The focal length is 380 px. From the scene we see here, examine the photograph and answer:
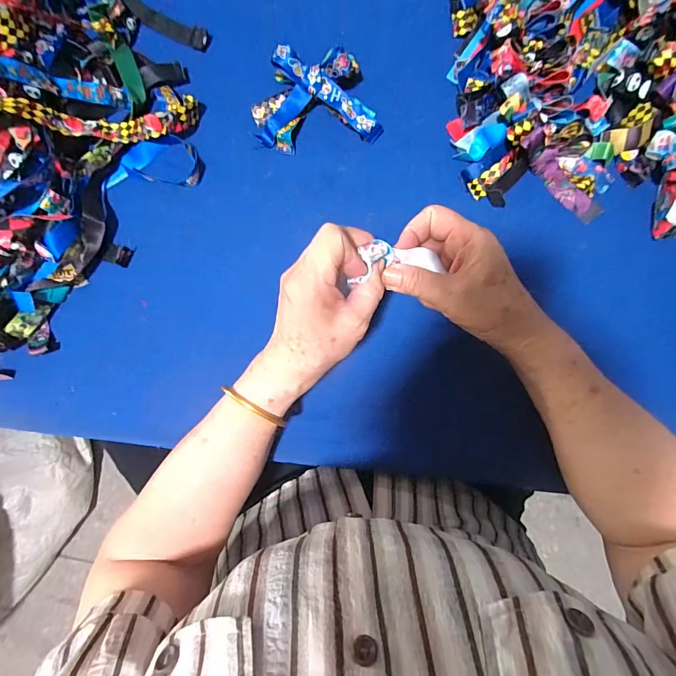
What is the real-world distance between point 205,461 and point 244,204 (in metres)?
0.257

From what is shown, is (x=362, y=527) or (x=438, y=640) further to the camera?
(x=362, y=527)

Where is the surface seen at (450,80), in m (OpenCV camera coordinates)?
(0.118, -0.271, 0.403)

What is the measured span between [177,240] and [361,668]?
0.380 metres

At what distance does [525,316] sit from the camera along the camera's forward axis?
0.284m

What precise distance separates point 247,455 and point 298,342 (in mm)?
106

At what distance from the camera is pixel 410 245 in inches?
12.31

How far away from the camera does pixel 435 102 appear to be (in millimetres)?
403

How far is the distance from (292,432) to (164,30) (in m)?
0.457

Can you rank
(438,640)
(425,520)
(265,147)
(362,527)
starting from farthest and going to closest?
(265,147), (425,520), (362,527), (438,640)

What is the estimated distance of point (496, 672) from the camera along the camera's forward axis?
0.178m

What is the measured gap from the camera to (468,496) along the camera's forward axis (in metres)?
0.407

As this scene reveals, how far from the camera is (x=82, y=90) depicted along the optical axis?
1.305 ft

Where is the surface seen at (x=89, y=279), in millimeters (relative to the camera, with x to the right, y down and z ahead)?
(-259, -61, 397)

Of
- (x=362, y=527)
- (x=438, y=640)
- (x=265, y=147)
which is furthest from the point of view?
(x=265, y=147)

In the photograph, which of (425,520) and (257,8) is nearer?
(425,520)

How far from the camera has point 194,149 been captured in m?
0.404

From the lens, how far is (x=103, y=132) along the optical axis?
396 mm

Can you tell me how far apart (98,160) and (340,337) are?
13.20 inches

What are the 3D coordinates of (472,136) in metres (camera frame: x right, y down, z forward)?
(0.137, -0.206, 0.391)

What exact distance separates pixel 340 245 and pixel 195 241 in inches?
7.67

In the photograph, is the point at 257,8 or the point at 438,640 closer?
the point at 438,640

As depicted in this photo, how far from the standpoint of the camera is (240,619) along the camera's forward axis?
190 millimetres
